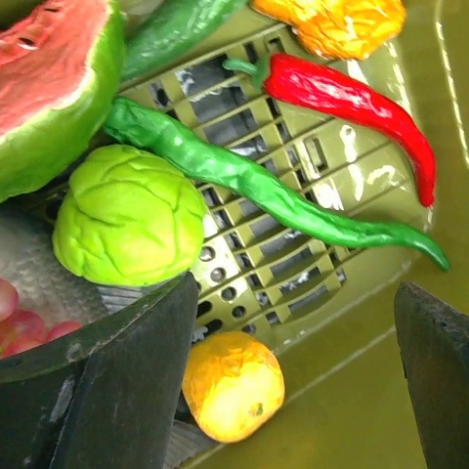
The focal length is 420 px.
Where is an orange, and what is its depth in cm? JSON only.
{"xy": [232, 381], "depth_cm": 22.9}
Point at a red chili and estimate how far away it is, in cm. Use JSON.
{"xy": [298, 82], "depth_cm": 22.7}
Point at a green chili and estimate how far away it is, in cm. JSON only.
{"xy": [143, 127], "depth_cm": 20.4}
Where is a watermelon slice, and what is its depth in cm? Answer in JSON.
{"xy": [2, 97], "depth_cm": 14.7}
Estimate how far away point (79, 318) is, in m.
0.206
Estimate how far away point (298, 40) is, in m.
0.245
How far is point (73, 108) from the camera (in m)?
0.155
